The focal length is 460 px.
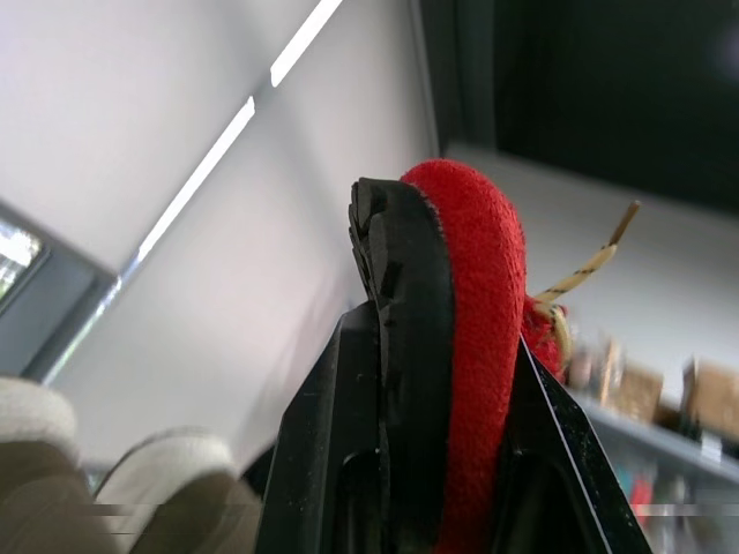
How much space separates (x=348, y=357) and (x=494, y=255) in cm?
2.7

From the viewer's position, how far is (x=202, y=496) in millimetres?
259

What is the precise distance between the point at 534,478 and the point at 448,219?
0.121 ft

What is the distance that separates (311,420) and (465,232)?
34 mm

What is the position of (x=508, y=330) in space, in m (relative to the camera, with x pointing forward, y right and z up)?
(0.061, 0.018, -0.007)

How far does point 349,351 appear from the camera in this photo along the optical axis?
2.83 inches

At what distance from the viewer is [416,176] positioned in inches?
3.08

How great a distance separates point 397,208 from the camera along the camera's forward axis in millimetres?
72

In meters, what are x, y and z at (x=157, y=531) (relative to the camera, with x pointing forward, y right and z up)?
(0.243, -0.118, -0.139)

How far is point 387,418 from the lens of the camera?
6.1cm

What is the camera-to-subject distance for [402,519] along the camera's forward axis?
0.200 ft

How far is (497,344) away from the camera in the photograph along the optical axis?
6.0 cm

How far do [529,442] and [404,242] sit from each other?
0.103ft

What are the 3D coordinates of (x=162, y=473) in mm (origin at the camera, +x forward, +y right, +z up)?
(260, -123, -115)

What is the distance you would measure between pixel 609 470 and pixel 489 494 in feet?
0.051

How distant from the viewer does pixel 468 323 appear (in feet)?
0.200

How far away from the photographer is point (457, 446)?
59 millimetres

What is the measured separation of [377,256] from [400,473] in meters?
0.032
